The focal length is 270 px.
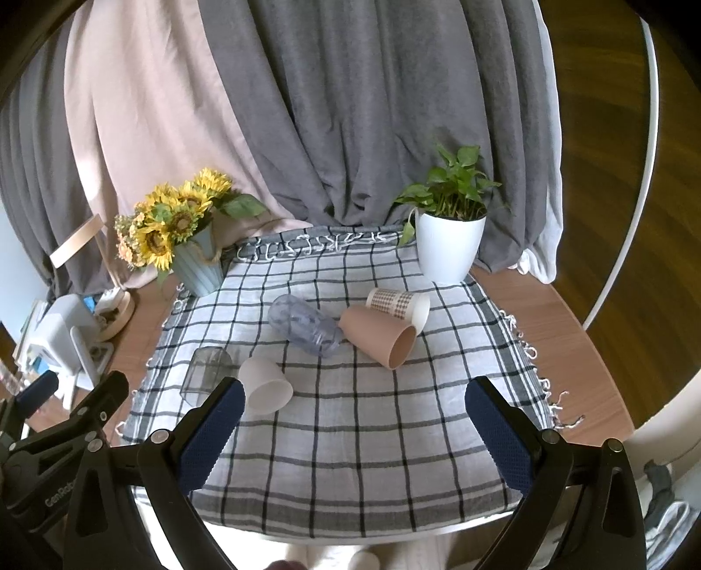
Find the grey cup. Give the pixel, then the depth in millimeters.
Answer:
[205, 369], 398 millimeters

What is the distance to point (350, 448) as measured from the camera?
312 mm

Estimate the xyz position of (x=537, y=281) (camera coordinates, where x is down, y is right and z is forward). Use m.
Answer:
(-0.047, 0.428, 0.525)

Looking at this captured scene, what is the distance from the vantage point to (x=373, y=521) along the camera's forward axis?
9.29 inches

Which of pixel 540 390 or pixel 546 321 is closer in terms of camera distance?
pixel 540 390

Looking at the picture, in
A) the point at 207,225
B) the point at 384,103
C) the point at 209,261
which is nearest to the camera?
the point at 384,103

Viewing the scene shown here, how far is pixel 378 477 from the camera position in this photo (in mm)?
279

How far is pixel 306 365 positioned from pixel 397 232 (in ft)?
1.326

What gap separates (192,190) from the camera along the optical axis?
0.442m

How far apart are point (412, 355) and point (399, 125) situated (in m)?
0.475

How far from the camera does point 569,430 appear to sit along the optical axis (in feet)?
0.895

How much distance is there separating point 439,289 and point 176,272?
22.37 inches

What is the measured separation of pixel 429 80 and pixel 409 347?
500 millimetres

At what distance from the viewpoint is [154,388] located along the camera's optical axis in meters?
0.382

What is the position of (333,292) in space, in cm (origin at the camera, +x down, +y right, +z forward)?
(-1.7, -4.0, 53.9)

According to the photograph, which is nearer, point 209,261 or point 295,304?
point 295,304

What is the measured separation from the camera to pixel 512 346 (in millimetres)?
396

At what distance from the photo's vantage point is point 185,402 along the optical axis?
365 millimetres
